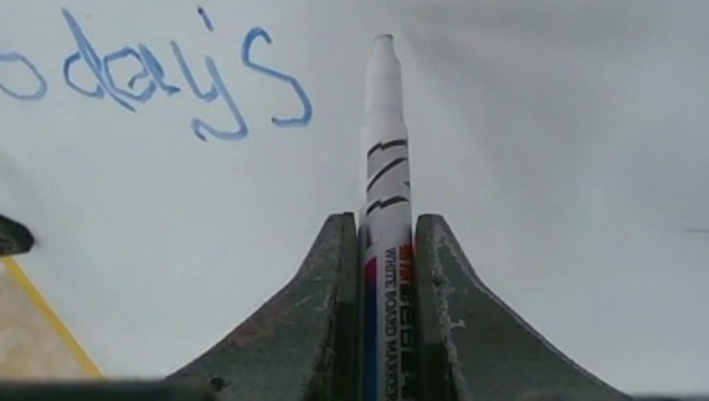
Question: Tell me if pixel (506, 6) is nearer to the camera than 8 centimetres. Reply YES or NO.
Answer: NO

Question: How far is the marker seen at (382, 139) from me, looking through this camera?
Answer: 14.6 centimetres

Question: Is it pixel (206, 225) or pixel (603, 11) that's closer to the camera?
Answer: pixel (603, 11)

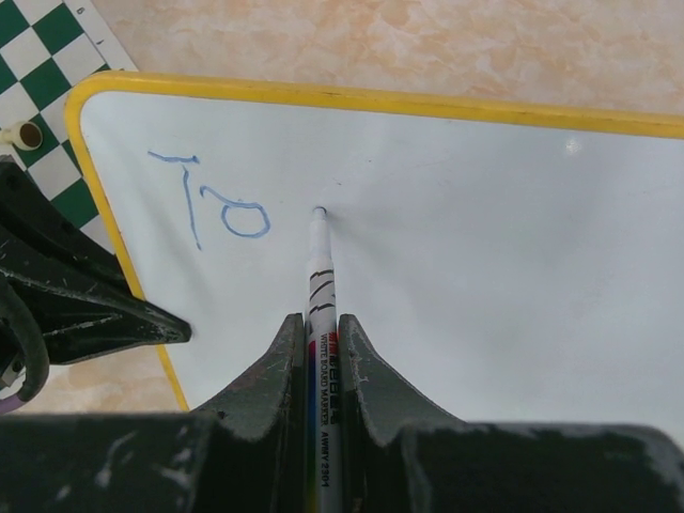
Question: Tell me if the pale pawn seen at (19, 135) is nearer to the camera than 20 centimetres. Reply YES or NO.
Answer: NO

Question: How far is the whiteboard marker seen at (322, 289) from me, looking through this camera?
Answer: 14.1 centimetres

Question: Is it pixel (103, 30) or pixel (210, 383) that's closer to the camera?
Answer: pixel (210, 383)

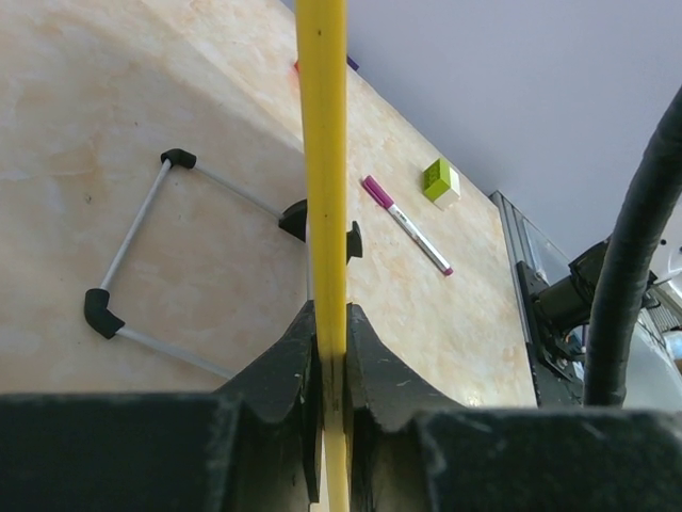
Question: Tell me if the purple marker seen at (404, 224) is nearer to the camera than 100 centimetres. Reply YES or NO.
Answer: YES

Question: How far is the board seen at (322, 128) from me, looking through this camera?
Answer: 7.0 centimetres

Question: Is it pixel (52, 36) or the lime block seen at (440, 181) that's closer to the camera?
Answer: pixel (52, 36)

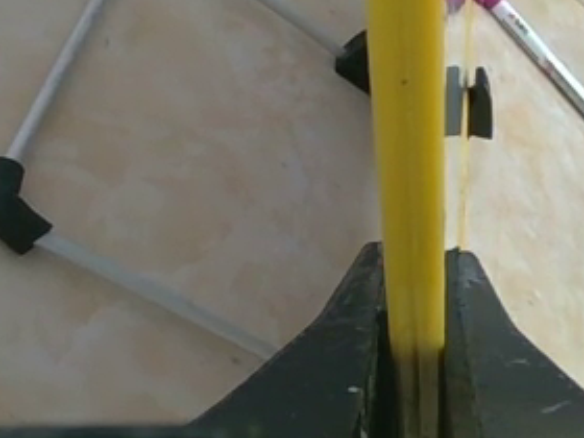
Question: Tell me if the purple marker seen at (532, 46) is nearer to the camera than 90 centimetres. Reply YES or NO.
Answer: YES

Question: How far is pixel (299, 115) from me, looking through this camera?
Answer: 34.0 centimetres

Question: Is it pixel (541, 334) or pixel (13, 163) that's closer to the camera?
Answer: pixel (13, 163)

